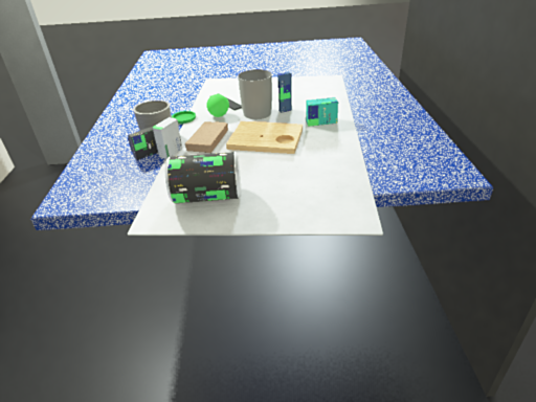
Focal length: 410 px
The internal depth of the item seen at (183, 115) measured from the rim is 0.6 centimetres.
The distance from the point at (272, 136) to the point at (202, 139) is 13.7 centimetres.
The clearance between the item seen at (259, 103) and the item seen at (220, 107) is 2.6 centimetres.
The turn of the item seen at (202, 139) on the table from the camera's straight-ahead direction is 17°.
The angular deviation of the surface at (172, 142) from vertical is 0°.
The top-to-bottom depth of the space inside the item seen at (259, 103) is 8.7 centimetres.
